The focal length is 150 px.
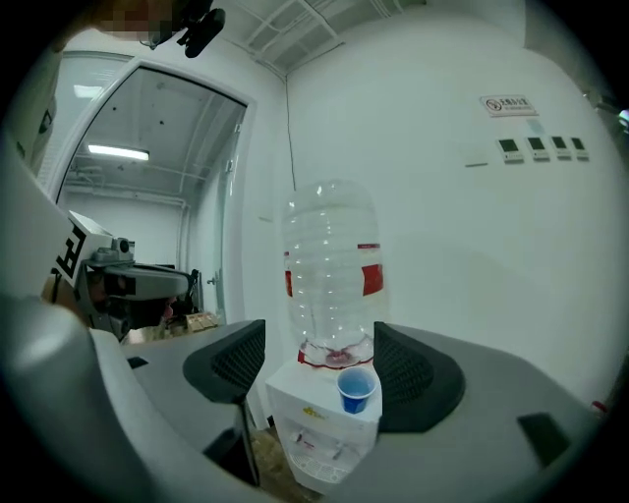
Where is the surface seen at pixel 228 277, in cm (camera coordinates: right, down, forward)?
(-43.0, 13.0, 67.5)

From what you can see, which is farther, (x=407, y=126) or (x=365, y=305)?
(x=407, y=126)

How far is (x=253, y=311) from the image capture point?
74.4cm

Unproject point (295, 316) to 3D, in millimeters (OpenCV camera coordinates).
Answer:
(-43, 144, 311)

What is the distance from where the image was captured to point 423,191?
41.1 cm

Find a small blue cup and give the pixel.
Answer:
[356, 390]

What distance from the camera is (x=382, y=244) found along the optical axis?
0.502m

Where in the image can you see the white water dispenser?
(322, 433)

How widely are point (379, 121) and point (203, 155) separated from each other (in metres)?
3.307

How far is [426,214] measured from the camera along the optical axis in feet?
1.340

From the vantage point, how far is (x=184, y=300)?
2416mm

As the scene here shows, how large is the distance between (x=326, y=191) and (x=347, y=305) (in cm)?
22.4

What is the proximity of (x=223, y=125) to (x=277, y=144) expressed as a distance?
1938mm

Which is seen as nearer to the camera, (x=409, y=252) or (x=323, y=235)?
(x=323, y=235)

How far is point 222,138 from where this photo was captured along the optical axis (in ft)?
6.574

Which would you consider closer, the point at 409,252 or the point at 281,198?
the point at 409,252

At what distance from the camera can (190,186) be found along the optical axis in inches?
118.33

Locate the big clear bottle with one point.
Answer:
[330, 265]

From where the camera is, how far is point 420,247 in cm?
42.1

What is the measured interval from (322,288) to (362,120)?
2.489 feet
